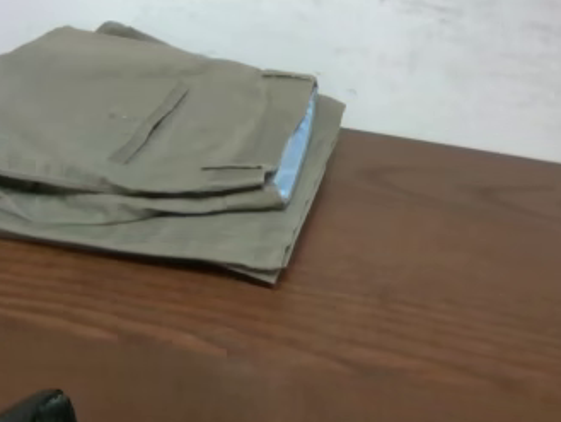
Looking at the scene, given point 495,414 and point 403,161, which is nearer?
point 495,414

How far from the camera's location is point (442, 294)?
1.258 ft

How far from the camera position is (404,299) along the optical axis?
37.6 centimetres

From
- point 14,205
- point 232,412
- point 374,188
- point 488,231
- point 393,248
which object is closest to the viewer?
point 232,412

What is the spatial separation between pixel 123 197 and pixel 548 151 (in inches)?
18.13

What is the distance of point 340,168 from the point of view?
20.78 inches

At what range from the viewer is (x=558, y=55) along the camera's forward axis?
54.1 centimetres

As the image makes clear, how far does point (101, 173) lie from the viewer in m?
0.392

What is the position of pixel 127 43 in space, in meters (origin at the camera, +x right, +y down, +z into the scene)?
(-0.145, -0.160, 0.551)

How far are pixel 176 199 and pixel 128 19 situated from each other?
0.912 feet

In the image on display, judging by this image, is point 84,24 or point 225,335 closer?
point 225,335

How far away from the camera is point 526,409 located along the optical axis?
0.303 meters

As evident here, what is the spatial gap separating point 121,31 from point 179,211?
0.273m

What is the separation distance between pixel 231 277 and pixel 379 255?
115mm

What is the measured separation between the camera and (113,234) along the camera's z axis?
380mm

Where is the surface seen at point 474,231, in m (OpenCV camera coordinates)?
(0.167, 0.017, 0.459)

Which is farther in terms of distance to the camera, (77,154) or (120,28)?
(120,28)

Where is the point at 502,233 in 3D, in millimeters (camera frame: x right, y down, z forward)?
(192, 19, 461)

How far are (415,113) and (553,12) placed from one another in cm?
16.8

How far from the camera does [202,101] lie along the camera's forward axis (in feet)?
1.611

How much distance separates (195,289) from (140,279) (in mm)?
35

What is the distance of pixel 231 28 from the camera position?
57.2 cm

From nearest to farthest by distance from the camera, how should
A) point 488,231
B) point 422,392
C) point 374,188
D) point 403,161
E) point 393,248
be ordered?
point 422,392 → point 393,248 → point 488,231 → point 374,188 → point 403,161
